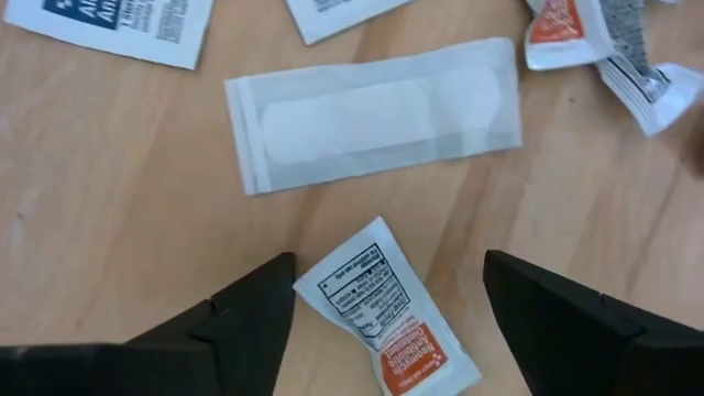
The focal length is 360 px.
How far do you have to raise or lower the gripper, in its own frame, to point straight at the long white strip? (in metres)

up: 0.043 m

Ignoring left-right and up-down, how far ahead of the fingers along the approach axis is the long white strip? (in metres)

0.013 m

